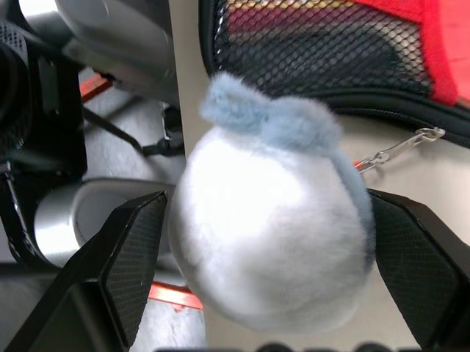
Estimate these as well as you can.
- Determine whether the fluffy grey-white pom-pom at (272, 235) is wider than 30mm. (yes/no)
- Yes.
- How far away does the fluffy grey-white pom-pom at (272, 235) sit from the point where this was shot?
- 3in, roughly.
